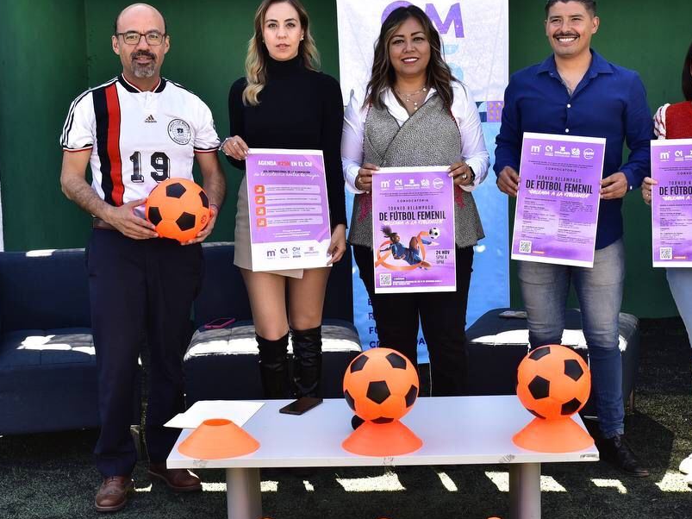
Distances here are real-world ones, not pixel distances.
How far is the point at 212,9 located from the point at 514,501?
185 inches

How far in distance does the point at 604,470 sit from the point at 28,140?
11.4ft

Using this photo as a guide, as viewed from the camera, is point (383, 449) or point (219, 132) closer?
point (383, 449)

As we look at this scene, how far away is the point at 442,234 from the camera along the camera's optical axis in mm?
3191

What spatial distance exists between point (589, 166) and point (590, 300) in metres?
0.50

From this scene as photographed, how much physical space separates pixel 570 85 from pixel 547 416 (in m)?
1.25

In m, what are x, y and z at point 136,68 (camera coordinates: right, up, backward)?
(-0.68, 0.62, -3.10)

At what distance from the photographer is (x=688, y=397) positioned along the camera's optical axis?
14.8ft

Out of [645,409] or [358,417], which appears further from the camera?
[645,409]

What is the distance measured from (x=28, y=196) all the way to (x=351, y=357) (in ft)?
7.34

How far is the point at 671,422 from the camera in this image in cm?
409

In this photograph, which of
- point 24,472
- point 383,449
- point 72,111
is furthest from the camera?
point 24,472

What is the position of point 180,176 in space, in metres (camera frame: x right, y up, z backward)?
(-0.55, 0.28, -3.17)

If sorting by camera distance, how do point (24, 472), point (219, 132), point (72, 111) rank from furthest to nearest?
point (219, 132)
point (24, 472)
point (72, 111)

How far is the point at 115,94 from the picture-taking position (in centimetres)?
310

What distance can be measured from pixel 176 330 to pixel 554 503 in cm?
143

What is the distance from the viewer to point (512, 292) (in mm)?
6787

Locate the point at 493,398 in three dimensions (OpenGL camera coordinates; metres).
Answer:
(0.49, -0.46, -3.08)

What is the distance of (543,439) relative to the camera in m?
2.56

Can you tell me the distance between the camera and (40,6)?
5.49 metres

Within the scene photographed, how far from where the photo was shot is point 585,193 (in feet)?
10.4

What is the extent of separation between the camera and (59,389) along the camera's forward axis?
12.6ft
